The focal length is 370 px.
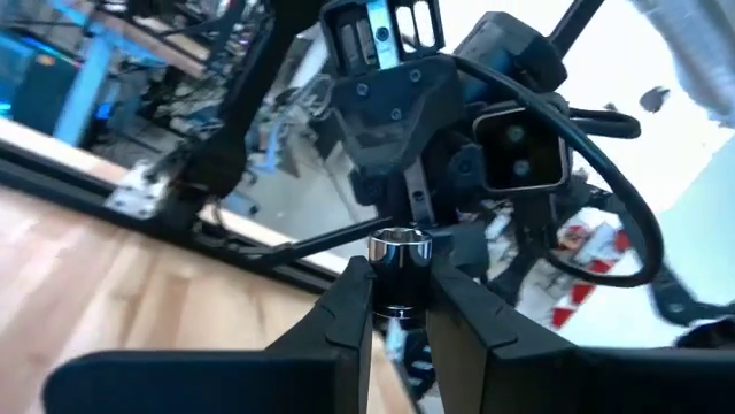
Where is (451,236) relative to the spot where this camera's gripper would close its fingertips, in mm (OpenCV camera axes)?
(30, -6, 72)

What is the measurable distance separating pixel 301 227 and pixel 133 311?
9.034 ft

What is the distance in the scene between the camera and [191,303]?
0.446m

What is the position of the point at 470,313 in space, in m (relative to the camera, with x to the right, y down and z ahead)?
(0.019, 0.020, 0.070)

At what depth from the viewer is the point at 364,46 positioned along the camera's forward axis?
18.7 centimetres

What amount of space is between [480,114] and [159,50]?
1961 millimetres

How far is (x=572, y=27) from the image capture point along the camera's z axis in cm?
56.3

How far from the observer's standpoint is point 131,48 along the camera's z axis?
5.586 ft

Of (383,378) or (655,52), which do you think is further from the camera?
(655,52)

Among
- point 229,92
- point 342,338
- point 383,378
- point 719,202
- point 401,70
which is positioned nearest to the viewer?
point 342,338

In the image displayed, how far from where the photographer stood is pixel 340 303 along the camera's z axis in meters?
0.075

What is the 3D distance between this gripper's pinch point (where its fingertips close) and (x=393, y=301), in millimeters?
14

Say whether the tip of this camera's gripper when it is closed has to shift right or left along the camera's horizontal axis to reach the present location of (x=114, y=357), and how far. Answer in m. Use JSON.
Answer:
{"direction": "left", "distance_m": 0.034}

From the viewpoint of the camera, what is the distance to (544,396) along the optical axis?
44 mm

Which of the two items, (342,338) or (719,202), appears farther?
(719,202)

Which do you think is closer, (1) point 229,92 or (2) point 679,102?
(1) point 229,92

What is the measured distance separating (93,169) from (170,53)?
4.751 feet

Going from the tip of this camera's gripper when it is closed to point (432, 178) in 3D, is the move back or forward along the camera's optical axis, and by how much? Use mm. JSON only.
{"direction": "forward", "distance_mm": 89}

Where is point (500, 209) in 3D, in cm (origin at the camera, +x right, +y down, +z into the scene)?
(7.6, 0.0, 21.7)

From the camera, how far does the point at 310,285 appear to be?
0.619 meters

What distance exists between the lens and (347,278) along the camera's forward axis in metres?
0.088

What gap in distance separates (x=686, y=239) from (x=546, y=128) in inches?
161.74

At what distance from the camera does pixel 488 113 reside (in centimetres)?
19.8

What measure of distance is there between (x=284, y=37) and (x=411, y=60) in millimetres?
341

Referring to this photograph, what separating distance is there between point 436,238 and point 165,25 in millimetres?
2235

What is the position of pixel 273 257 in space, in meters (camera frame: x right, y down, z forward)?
(-0.150, 0.073, 0.579)

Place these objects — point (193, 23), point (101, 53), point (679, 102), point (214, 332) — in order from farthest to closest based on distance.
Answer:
1. point (679, 102)
2. point (193, 23)
3. point (101, 53)
4. point (214, 332)
